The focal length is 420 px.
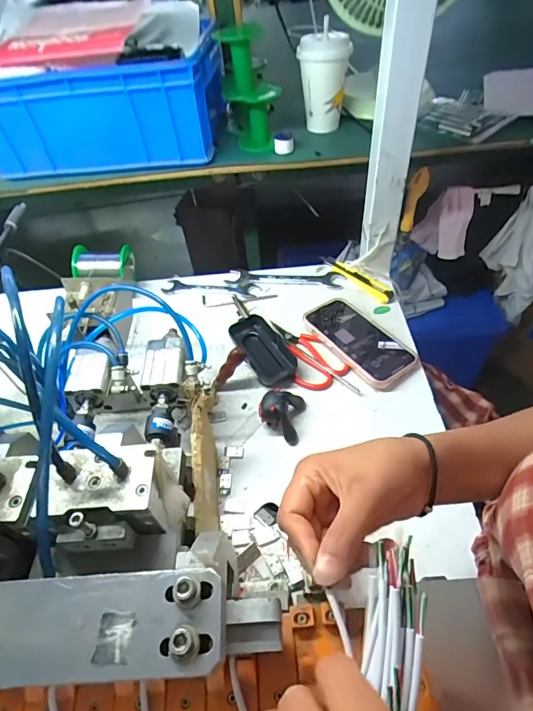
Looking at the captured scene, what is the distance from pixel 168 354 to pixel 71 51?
0.443 metres

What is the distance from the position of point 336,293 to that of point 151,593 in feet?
1.613

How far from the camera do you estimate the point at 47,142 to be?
0.592 m

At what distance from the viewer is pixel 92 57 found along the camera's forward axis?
546 mm

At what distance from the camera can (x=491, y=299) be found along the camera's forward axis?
3.468 feet

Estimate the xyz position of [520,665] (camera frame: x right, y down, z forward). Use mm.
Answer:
(139, 170, 229)

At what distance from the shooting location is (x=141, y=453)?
26.4 cm

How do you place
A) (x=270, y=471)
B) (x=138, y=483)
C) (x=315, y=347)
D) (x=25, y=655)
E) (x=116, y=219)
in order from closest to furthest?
(x=25, y=655)
(x=138, y=483)
(x=270, y=471)
(x=315, y=347)
(x=116, y=219)

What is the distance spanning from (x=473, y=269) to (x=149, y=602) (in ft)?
3.422

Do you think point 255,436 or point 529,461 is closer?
point 529,461

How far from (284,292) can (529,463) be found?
423 millimetres

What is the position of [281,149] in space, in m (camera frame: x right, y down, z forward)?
(0.022, -0.301, 0.613)

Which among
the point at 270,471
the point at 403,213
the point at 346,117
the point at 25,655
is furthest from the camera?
the point at 403,213

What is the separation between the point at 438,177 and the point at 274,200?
0.812 m

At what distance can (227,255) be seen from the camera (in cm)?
175.5

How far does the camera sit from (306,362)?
53.8 centimetres

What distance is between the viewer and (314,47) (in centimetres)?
56.5

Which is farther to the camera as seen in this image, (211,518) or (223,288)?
(223,288)

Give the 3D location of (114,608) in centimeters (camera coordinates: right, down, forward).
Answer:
(-6.9, 11.4, 18.9)

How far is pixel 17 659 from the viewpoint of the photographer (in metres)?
0.182

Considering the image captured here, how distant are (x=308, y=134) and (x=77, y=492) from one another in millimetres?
622

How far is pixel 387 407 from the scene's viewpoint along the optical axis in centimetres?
49.1
